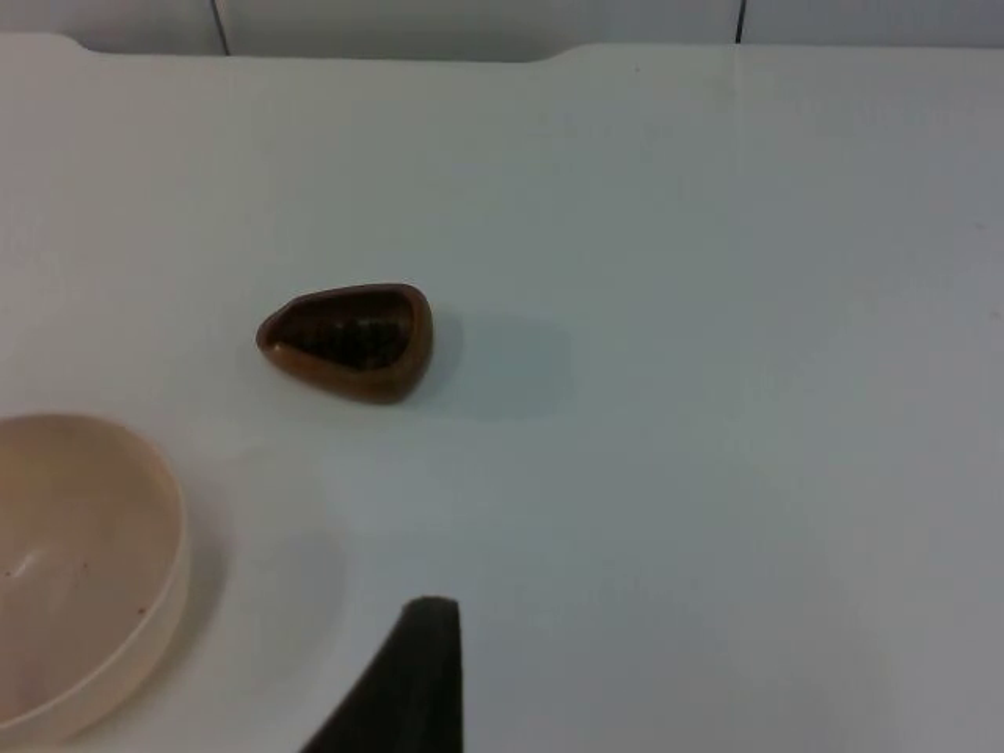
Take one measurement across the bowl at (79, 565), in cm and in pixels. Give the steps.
Physical size ≈ 12.6 cm
Edges: (94, 418), (94, 720)
Size in the image = 720 - 418 = 302 px
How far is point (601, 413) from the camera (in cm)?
49.7
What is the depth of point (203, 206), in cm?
61.9
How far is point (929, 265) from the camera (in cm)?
55.8
